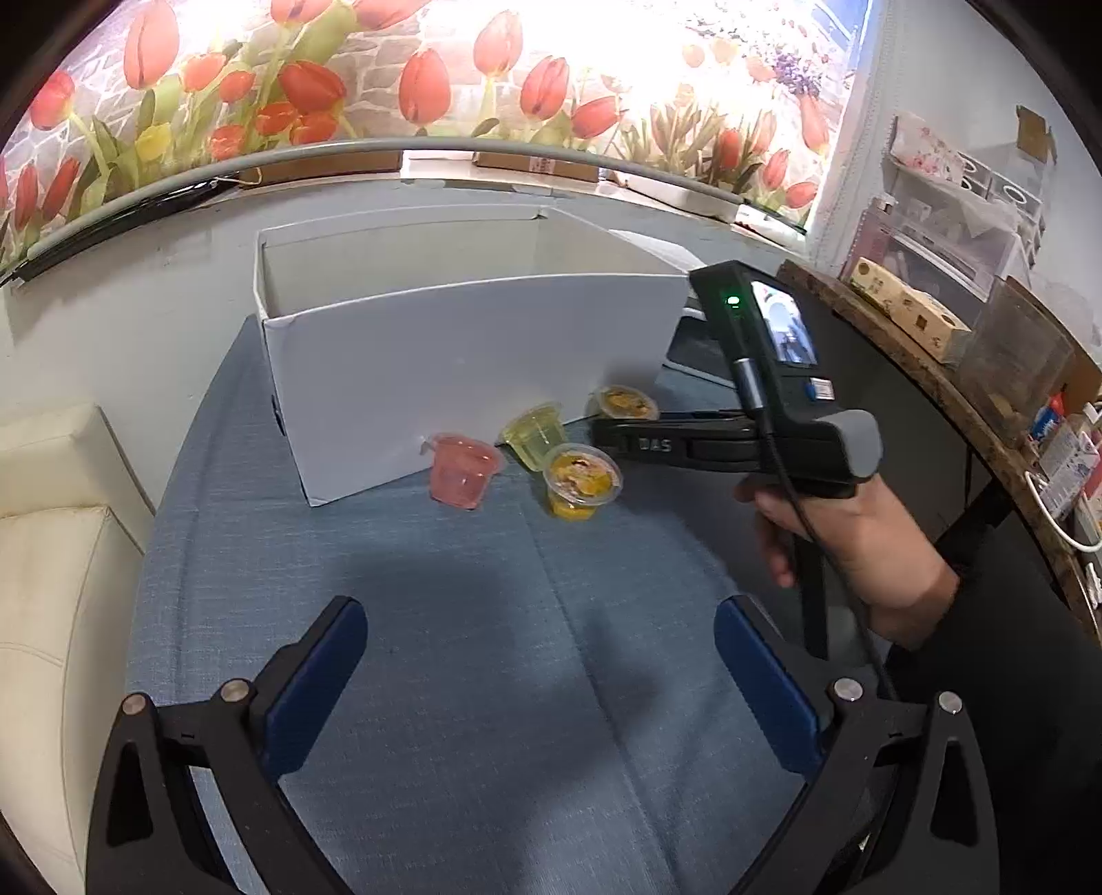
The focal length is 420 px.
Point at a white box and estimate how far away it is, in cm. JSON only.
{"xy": [407, 324], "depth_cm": 18.0}
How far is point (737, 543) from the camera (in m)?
0.264
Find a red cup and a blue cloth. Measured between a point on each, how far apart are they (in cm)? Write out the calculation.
Red cup: pixel (465, 464), depth ≈ 23.0 cm
Blue cloth: pixel (541, 719), depth ≈ 16.9 cm
Difference across the image ≈ 12.3 cm
Depth difference = 23.0 − 16.9 = 6.1 cm
Total distance = √(difference across the image² + depth difference²) = √(12.3² + 6.1²) = 13.7 cm
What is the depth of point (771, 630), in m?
0.086
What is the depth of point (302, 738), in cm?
6.6
